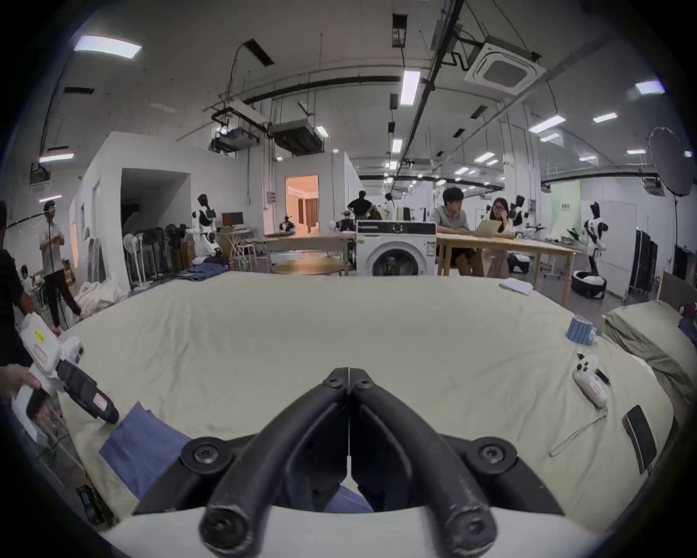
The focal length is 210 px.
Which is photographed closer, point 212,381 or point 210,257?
point 212,381

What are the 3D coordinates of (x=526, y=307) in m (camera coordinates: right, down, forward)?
(0.652, 0.105, 0.567)

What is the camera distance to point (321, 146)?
18.296 ft

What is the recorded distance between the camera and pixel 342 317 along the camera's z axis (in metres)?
0.582

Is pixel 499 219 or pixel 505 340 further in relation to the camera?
pixel 499 219

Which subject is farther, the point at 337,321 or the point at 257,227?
the point at 257,227

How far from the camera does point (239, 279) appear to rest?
990 millimetres

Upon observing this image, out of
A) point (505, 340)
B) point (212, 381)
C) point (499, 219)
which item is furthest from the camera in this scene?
point (499, 219)

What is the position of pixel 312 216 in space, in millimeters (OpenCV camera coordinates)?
(-1231, -2121, 6704)

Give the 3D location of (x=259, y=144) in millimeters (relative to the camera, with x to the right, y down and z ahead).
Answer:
(-2738, -4128, 5101)

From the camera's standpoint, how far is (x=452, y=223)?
200.1 centimetres

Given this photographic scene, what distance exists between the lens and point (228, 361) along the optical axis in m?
0.366

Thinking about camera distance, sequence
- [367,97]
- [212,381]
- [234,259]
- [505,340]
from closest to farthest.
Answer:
[212,381] → [505,340] → [234,259] → [367,97]

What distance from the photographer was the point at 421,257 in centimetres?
144.4

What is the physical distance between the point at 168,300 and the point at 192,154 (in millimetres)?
5249

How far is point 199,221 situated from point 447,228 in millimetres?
3953

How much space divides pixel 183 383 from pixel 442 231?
2.185 metres

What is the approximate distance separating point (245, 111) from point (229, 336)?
480.0 cm

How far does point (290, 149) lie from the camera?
523.1 centimetres

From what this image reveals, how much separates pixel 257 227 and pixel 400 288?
6.022m

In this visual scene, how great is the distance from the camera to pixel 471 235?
1749 millimetres

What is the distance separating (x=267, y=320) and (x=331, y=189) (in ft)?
20.414

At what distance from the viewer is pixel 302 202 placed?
21.478 ft
